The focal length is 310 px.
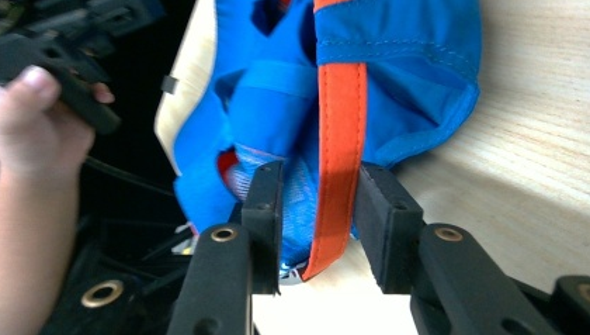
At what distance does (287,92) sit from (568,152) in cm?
10.0

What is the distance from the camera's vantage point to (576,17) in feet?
0.304

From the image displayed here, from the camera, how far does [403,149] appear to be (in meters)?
0.116

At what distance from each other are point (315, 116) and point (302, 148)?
0.018m

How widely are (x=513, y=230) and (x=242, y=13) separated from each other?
0.709 feet

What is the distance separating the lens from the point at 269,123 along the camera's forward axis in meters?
0.142

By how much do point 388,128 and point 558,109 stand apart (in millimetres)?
49

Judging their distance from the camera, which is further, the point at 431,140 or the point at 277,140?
the point at 277,140

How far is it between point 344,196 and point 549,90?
71 millimetres

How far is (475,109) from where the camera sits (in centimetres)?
10.8

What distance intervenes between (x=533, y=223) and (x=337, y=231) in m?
0.058

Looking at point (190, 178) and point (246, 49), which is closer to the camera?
point (190, 178)

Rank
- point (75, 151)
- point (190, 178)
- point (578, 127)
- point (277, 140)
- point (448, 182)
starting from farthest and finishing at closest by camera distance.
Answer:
1. point (75, 151)
2. point (190, 178)
3. point (277, 140)
4. point (448, 182)
5. point (578, 127)

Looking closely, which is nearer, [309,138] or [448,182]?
[448,182]

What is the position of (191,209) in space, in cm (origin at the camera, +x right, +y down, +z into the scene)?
(-5.9, 2.4, 17.4)

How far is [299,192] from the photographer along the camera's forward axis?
0.509 feet

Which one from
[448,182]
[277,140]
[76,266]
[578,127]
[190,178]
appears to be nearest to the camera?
[578,127]

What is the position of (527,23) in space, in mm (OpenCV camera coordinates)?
(78, -48, 102)

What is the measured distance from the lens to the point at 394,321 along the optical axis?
0.382 ft

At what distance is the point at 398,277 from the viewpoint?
76mm

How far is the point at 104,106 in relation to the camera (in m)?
0.273

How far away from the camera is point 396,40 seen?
92 millimetres

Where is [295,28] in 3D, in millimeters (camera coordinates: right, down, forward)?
(0, -59, 131)
